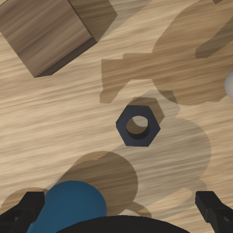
From the viewpoint of this photo, the block at (42,27) is 180 mm away.
From the look of it, the mug at (64,211) is 213 mm from the camera.
The camera sees the nut at (141,137) at a depth of 245 mm.
